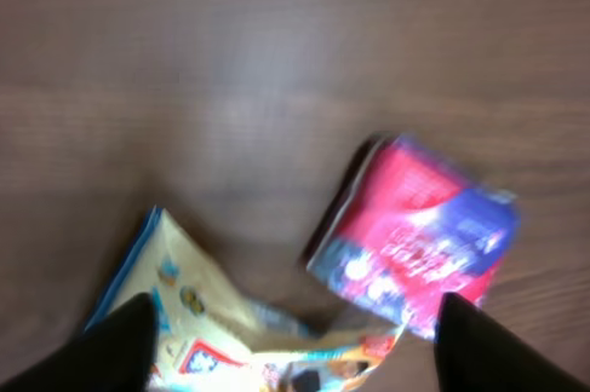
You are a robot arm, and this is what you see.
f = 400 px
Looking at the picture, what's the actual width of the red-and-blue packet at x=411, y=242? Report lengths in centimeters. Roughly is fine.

approx. 14 cm

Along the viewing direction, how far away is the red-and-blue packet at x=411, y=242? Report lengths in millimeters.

approx. 283 mm

